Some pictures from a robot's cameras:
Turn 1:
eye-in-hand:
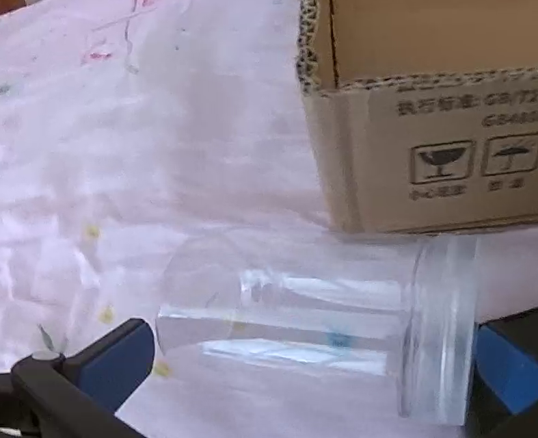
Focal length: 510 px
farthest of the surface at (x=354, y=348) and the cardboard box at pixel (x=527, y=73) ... surface at (x=354, y=348)
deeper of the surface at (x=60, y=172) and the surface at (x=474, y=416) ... surface at (x=60, y=172)
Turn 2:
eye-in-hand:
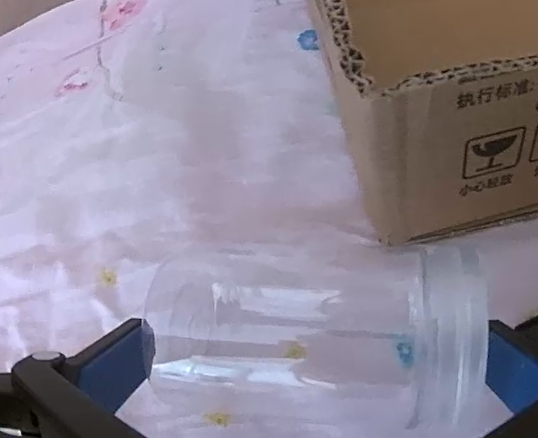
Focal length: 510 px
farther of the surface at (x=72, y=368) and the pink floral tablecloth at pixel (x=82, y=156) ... pink floral tablecloth at pixel (x=82, y=156)
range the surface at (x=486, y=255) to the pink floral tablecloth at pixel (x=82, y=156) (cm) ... 19.5
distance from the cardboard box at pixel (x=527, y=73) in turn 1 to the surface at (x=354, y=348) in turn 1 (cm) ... 10.7
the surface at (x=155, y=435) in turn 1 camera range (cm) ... 16.6
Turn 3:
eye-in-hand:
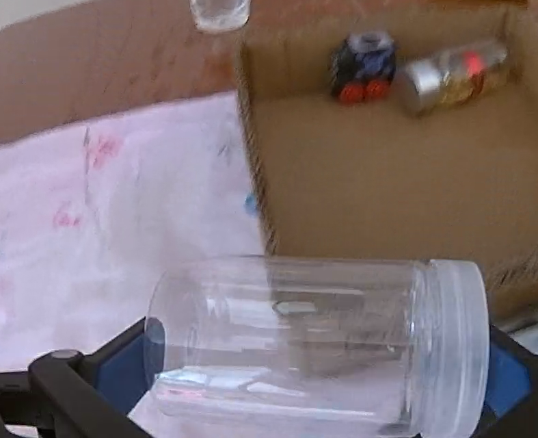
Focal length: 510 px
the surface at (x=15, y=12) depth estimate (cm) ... 120.1
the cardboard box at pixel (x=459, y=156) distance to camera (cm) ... 36.1
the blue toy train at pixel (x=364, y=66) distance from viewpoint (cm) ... 38.4
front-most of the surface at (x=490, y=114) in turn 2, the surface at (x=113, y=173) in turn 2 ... surface at (x=490, y=114) in turn 2
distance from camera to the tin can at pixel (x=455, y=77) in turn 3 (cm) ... 36.9
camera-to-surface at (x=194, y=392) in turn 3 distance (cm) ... 12.4
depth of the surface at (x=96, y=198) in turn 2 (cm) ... 22.7
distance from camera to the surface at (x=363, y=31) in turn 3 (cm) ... 39.2
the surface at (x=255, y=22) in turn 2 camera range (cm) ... 28.3
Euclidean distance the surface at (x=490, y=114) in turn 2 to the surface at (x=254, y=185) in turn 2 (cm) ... 10.7
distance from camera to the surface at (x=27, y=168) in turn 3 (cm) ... 41.6
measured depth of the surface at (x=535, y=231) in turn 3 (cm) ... 31.0
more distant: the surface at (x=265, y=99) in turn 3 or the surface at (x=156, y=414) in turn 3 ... surface at (x=265, y=99) in turn 3
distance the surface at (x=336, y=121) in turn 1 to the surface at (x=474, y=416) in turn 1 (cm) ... 9.8
